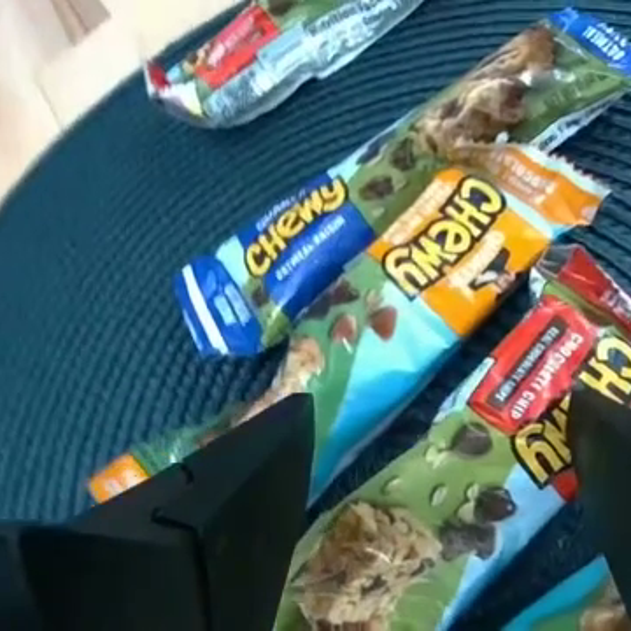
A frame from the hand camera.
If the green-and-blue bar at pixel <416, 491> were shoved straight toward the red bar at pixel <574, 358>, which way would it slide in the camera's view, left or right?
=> right
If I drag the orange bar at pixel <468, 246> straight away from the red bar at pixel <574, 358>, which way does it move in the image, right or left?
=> left
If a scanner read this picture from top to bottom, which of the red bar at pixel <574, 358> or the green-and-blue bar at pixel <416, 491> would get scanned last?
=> the green-and-blue bar
